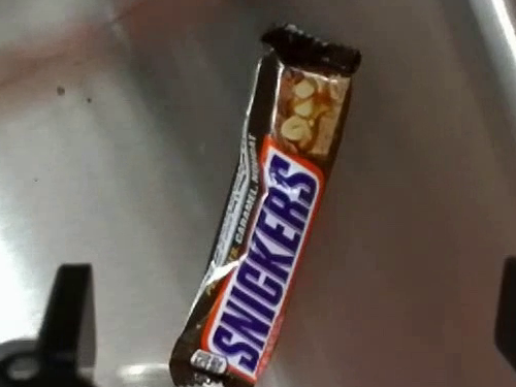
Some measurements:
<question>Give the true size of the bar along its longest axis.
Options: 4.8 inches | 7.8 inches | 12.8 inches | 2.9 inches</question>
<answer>4.8 inches</answer>
